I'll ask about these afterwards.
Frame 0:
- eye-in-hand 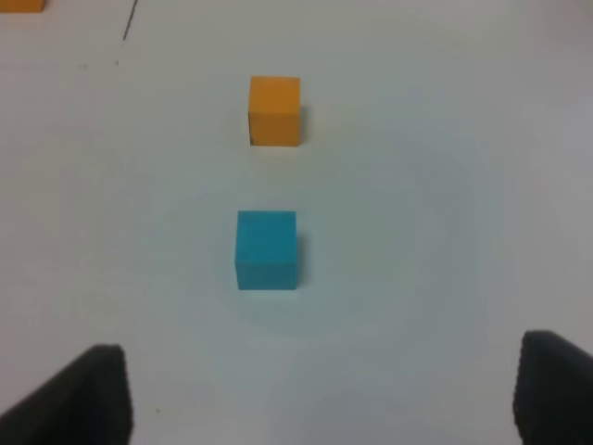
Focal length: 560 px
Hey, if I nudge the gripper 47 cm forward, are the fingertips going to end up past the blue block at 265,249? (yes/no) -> Yes
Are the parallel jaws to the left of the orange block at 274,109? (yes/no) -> No
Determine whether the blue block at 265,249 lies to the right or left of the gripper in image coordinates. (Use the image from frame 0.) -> left
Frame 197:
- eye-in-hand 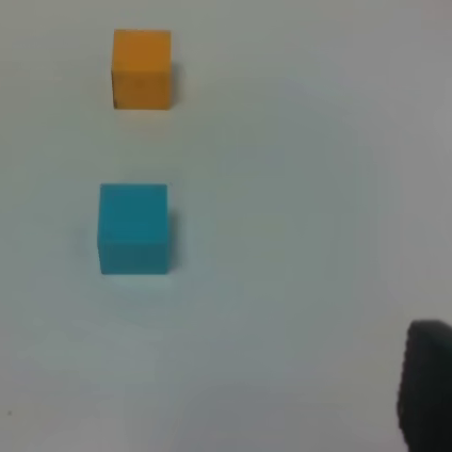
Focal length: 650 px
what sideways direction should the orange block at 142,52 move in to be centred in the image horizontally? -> right
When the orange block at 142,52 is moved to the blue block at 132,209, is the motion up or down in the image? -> down
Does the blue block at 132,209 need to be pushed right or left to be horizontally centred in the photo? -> right
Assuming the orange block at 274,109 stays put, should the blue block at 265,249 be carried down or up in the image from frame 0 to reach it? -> up
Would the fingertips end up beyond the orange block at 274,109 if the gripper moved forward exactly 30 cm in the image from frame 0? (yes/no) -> No
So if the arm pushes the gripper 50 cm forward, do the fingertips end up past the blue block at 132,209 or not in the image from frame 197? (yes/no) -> Yes
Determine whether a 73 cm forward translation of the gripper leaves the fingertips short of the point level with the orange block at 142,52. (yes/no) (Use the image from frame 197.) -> No
